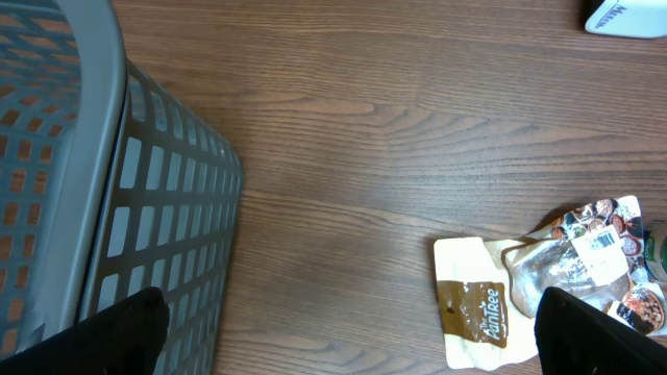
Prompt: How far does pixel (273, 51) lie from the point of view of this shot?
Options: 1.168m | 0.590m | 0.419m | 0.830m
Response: 0.419m

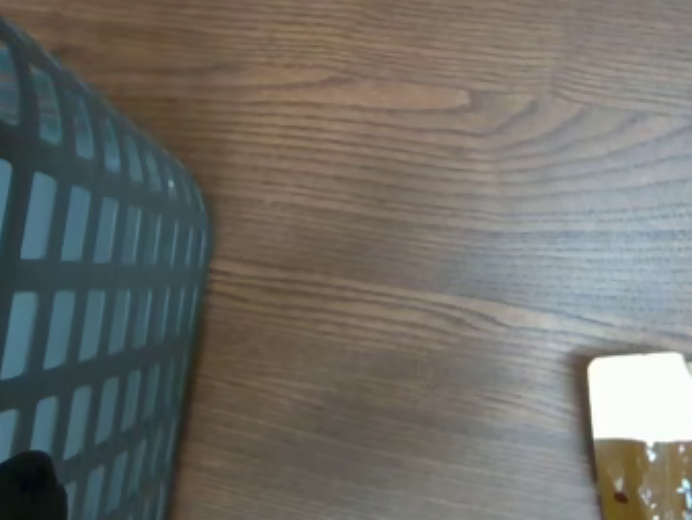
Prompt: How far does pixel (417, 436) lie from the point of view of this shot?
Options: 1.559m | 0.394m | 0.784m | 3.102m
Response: 0.394m

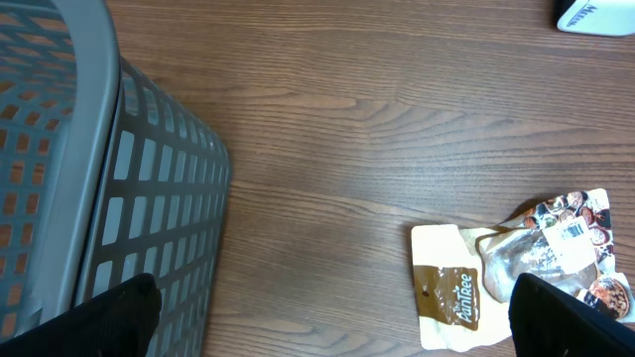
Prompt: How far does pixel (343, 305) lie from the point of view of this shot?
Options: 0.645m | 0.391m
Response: 0.391m

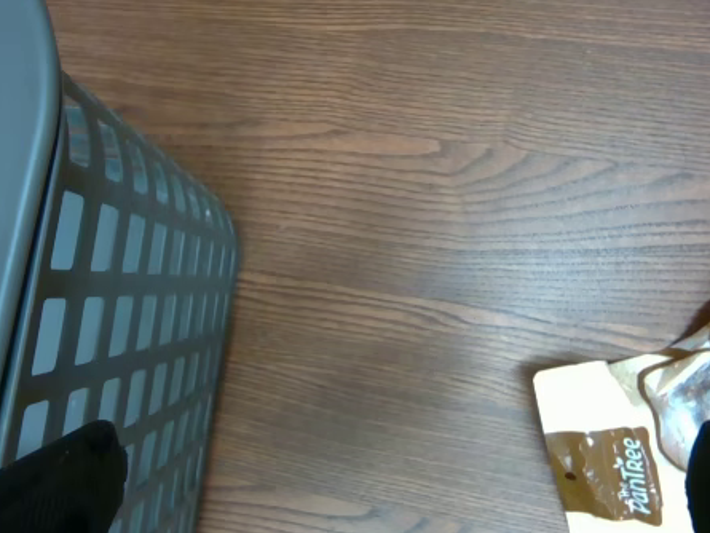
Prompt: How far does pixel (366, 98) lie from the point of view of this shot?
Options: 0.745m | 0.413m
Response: 0.413m

